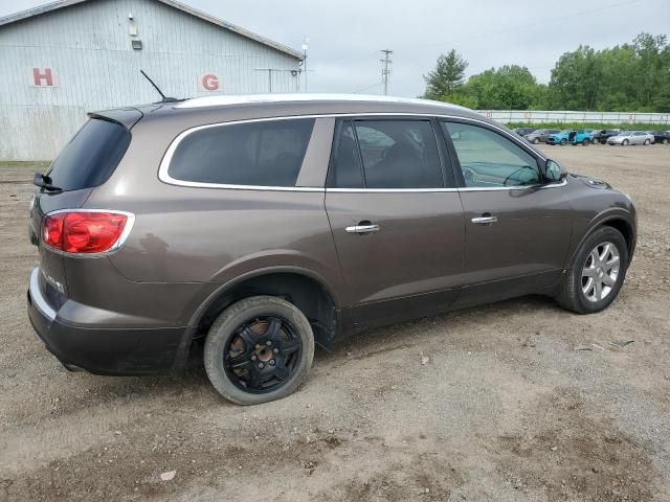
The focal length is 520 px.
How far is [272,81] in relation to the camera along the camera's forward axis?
792 inches

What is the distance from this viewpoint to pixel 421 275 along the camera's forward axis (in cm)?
356

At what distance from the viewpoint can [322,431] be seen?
115 inches

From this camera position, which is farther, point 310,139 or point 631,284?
point 631,284

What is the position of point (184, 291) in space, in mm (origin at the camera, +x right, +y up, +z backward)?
(-795, -213, -2750)

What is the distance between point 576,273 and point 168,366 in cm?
338

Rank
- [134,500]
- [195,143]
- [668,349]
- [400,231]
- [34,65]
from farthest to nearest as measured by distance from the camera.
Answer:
1. [34,65]
2. [668,349]
3. [400,231]
4. [195,143]
5. [134,500]

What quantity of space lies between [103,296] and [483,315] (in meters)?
3.20

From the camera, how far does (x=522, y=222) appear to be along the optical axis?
13.0ft

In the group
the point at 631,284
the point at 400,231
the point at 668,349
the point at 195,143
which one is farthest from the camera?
the point at 631,284

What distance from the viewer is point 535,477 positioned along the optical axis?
2.57m

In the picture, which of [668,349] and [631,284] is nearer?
[668,349]

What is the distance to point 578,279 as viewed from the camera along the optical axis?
14.6 feet

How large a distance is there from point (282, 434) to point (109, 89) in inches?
778

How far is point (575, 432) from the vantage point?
9.59ft

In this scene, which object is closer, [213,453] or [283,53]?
[213,453]

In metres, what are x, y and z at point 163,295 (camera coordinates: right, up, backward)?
(-0.89, -0.23, -2.72)

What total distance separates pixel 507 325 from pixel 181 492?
2954 mm

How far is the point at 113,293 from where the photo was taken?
2.62 meters

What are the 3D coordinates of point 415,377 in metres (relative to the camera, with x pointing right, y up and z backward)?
(0.54, -0.86, -3.53)

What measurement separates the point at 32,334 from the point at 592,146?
4636 cm

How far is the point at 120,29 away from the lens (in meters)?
18.9

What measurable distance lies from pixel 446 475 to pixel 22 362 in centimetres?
296
